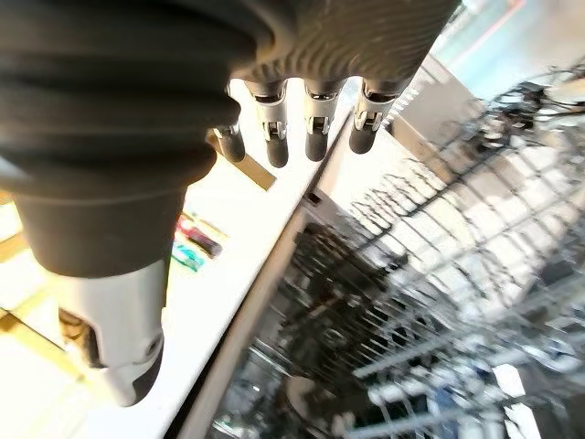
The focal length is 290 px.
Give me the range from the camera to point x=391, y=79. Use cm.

It's 9.3 cm away.

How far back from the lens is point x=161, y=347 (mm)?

81 mm.

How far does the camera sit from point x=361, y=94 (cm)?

I'd estimate 13.0 cm.

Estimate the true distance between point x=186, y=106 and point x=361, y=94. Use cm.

Around 10.1 cm, point to point.

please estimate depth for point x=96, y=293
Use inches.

It's about 2.4 in away.

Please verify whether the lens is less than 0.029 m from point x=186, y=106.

Nope

